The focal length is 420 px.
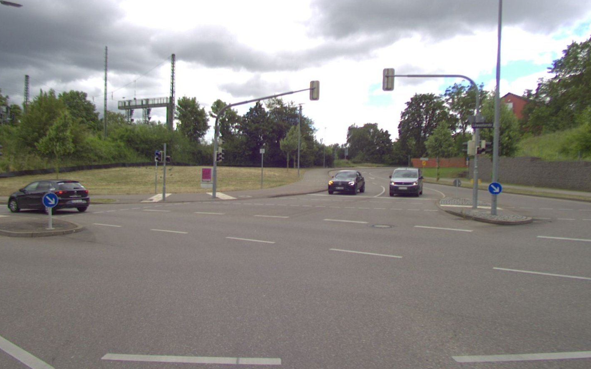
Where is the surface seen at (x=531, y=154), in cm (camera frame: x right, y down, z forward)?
(2405, -298, 4474)

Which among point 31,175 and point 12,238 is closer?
point 12,238

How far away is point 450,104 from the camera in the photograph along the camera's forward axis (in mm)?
72728

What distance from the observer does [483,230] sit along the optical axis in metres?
11.3

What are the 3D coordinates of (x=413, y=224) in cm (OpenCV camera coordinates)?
(350, 117, 1283)

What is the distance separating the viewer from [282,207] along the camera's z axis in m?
19.9

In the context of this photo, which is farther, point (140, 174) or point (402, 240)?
point (140, 174)

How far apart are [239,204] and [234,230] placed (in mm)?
10429

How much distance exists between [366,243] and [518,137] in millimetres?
31798

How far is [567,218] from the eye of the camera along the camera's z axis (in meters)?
14.8

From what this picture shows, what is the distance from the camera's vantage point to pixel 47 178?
122 ft

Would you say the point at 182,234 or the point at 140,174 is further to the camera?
the point at 140,174

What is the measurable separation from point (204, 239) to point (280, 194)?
17.9 m

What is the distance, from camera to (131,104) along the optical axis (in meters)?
72.9

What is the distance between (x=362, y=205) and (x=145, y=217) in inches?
395

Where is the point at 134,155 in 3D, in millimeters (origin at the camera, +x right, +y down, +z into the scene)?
(-20541, -3570, 51563)

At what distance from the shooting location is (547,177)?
39.3 m

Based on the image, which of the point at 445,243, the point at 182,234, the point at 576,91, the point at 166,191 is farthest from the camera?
the point at 576,91

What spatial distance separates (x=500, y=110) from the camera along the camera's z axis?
3666cm

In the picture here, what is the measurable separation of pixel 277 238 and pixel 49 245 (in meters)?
5.49

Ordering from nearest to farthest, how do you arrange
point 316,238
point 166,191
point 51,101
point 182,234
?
1. point 316,238
2. point 182,234
3. point 166,191
4. point 51,101

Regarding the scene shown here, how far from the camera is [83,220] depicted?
15534 millimetres

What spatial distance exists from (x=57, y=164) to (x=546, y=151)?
163ft
